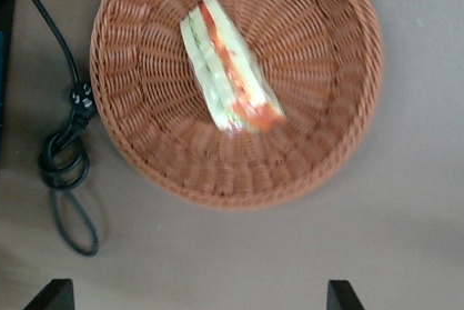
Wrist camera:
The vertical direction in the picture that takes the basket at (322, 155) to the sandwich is up.
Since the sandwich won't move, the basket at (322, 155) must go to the left in the image to meet it.
